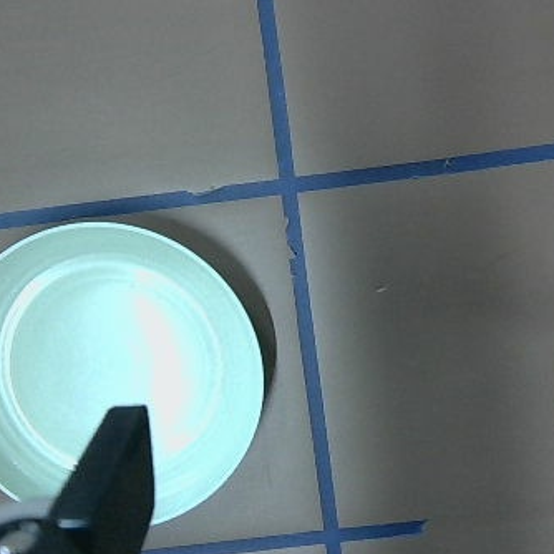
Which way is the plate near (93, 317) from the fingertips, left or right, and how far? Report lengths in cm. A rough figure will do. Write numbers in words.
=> seventeen centimetres to the left
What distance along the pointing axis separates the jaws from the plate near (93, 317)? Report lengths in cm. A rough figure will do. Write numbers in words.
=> thirty-two centimetres
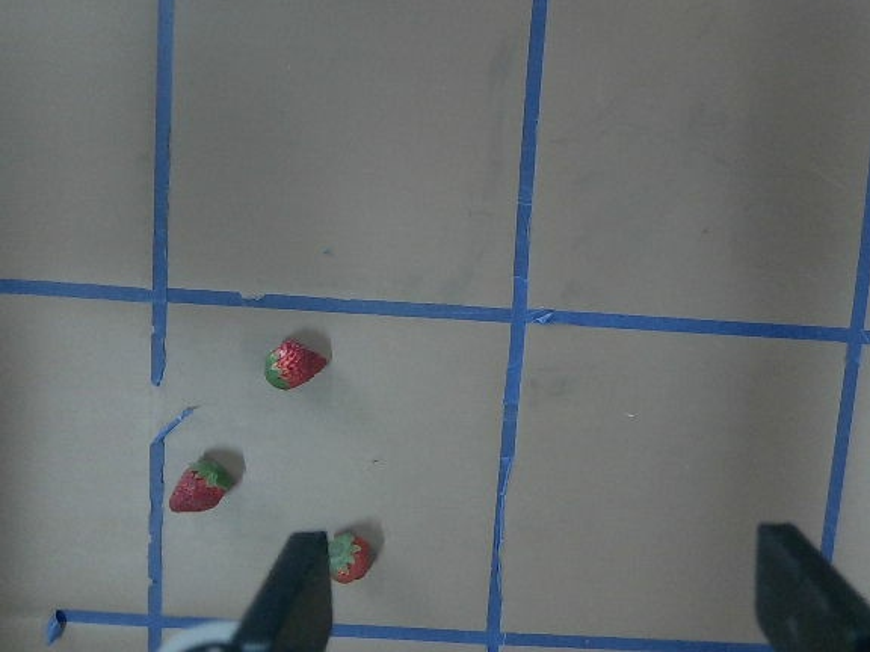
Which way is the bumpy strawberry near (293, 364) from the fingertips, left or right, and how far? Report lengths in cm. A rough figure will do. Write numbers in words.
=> fourteen centimetres to the left
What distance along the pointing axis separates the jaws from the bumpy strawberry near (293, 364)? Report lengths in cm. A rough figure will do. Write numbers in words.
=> twenty-nine centimetres
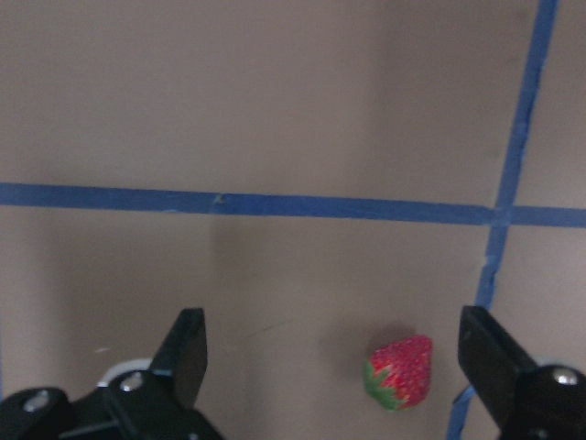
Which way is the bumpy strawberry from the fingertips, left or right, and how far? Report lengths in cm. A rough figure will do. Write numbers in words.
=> four centimetres to the right
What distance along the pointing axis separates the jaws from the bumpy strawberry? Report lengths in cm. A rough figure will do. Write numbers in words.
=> five centimetres
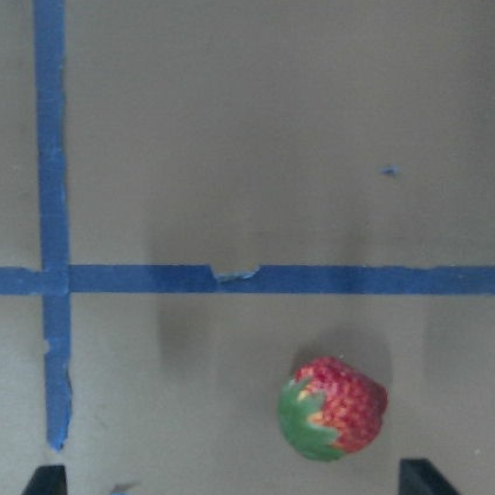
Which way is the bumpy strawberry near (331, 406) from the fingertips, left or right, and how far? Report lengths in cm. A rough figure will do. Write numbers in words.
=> three centimetres to the right
